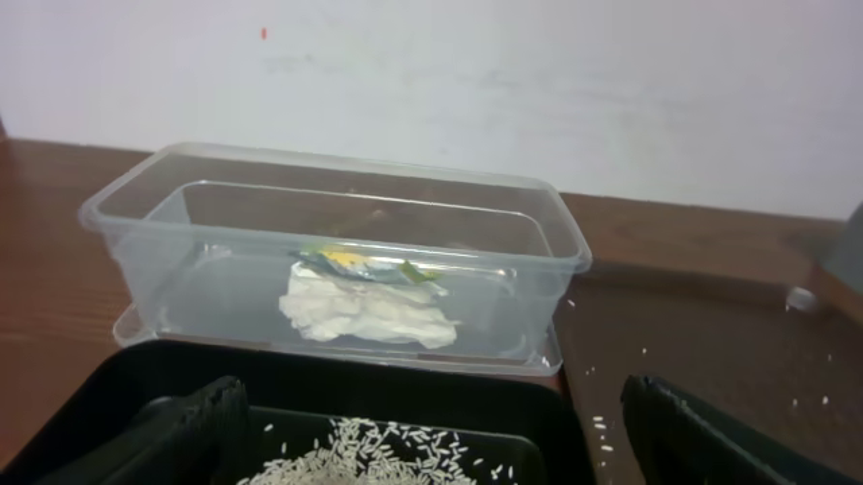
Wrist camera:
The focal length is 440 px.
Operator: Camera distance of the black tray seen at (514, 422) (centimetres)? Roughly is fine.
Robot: about 28 cm
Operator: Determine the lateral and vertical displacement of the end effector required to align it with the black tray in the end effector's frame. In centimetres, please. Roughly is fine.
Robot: 5 cm right; 15 cm down
